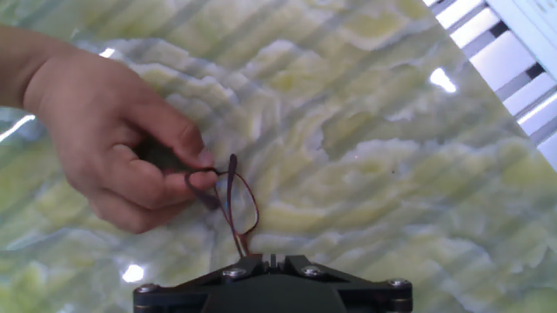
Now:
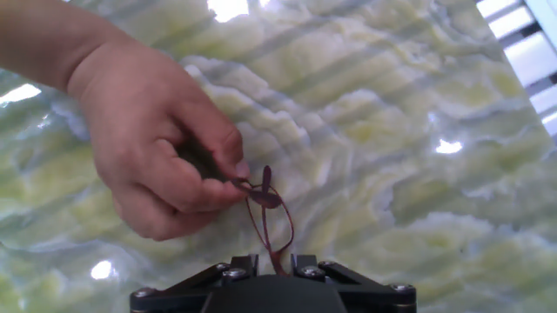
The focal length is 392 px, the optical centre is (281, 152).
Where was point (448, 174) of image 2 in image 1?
[370, 104]
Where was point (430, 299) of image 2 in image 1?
[371, 222]
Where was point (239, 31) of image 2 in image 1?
[152, 7]
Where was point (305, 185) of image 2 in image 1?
[241, 141]
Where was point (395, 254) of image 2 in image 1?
[334, 187]
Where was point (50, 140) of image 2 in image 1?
[2, 146]
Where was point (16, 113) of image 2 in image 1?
out of view
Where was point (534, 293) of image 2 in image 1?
[466, 198]
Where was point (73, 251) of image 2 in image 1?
[46, 243]
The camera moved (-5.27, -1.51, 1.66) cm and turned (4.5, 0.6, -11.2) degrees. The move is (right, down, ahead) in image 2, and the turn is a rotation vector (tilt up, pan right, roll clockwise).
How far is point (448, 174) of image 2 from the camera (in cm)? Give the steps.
In image 1: (370, 104)
Lens distortion: small
Without the rotation = (370, 104) rotated by (-4.5, -0.6, 11.2) degrees = (370, 153)
Disparity in x = 370 - 448 = -78 px
Pixels from centre = 370 - 281 = 89 px
Depth = (focal length × move right - pixels from centre × move ahead) / disparity = (392 × (-5.27) - 89 × 1.66) / (-78) = (-2065.84 - 147.74) / (-78) = -2213.58 / (-78) = 28.4 cm
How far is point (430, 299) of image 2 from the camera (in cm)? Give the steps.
In image 1: (371, 222)
Lens distortion: small
Without the rotation = (371, 222) rotated by (-4.5, -0.6, 11.2) degrees = (350, 270)
Disparity in x = 350 - 430 = -80 px
Pixels from centre = 350 - 281 = 69 px
Depth = (focal length × move right - pixels from centre × move ahead) / disparity = (392 × (-5.27) - 69 × 1.66) / (-80) = (-2065.84 - 114.54) / (-80) = -2180.38 / (-80) = 27.3 cm
